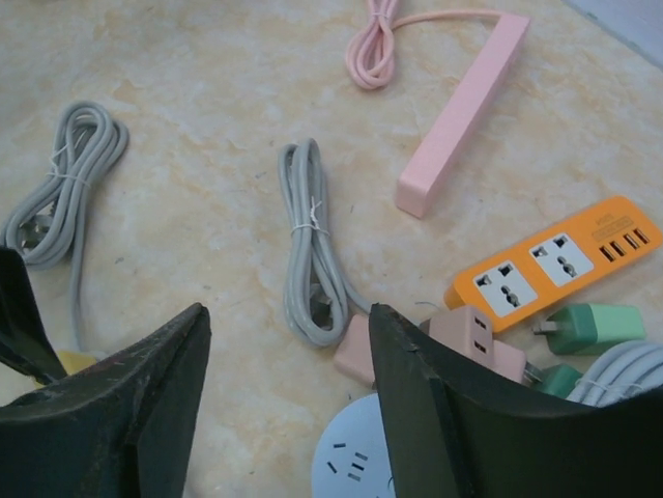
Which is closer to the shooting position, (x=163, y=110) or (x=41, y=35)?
(x=163, y=110)

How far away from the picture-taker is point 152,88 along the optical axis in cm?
46.3

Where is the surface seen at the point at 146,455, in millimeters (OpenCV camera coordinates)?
(-35, 40, 83)

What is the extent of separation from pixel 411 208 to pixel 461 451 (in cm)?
31.9

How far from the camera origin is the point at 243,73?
46.8cm

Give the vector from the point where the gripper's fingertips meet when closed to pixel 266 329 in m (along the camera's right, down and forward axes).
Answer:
(-0.037, 0.040, 0.196)

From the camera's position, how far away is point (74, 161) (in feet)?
1.28

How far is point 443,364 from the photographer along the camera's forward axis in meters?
0.09

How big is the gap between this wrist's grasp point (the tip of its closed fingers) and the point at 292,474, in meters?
0.20

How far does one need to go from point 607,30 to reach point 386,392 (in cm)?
53.6

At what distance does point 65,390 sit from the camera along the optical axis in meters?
0.08

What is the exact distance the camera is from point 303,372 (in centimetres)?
32.9

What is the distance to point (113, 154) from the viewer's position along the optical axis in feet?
1.35

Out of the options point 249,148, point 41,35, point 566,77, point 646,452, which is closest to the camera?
point 646,452

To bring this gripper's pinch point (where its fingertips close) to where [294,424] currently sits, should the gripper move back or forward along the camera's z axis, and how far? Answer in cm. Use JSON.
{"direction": "forward", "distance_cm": 16.5}

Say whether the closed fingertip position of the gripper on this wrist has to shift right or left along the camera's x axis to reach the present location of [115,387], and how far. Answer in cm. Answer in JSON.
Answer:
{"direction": "left", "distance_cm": 2.5}

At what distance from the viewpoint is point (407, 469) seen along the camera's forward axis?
100 millimetres

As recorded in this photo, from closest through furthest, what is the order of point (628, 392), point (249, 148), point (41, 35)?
point (628, 392) < point (249, 148) < point (41, 35)

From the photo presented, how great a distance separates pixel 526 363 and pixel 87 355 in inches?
12.16

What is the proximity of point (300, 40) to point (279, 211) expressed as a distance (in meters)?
0.22

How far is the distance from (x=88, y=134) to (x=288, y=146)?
20.0cm

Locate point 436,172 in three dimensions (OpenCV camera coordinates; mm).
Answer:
(81, -59, 354)

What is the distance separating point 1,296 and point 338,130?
30.9cm

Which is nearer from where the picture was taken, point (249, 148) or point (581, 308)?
point (581, 308)

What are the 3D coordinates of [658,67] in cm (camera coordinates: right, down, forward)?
(32.4, -18.0, 46.2)

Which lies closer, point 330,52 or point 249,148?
point 249,148

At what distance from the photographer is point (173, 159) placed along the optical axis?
42.0 cm
